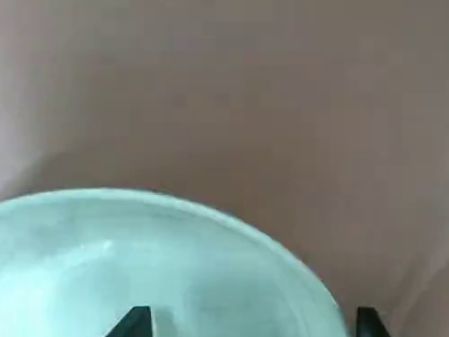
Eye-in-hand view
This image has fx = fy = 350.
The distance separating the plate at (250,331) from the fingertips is 1.1 cm.
